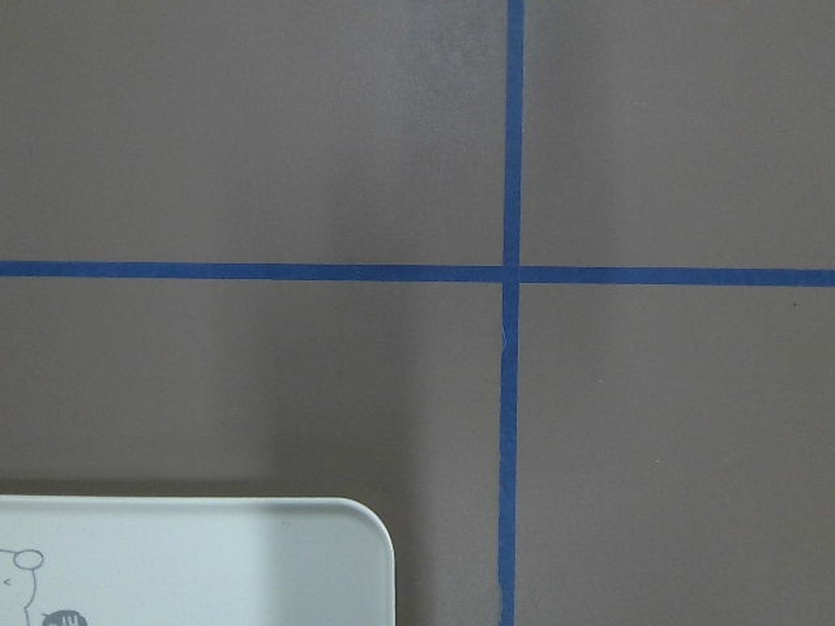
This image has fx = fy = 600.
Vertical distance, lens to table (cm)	36.6
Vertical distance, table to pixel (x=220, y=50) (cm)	0.0
